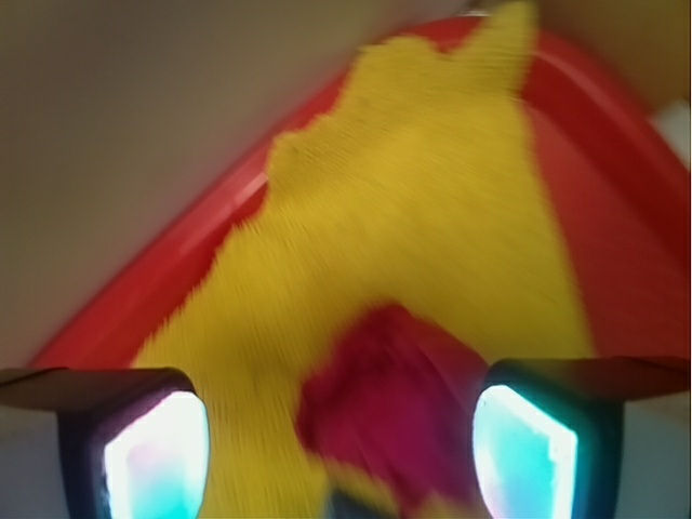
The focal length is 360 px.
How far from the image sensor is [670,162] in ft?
0.327

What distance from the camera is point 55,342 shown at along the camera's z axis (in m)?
0.115

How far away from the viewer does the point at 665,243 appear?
4.22 inches

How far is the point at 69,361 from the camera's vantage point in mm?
114

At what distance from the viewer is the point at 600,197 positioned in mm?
111

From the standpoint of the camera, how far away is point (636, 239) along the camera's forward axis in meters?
0.109

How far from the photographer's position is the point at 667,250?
107mm

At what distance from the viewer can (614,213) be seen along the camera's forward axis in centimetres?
11.1

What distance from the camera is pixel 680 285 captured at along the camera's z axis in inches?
4.21
